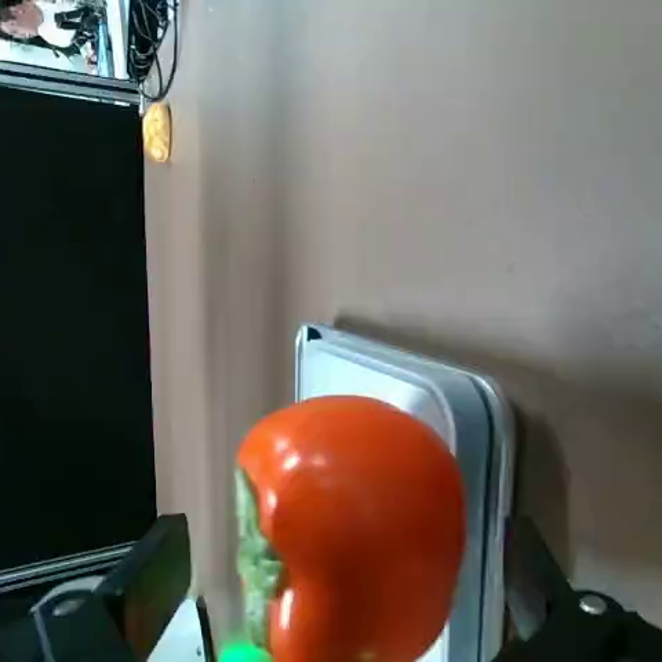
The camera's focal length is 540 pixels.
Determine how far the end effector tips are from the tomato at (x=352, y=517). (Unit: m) 0.02
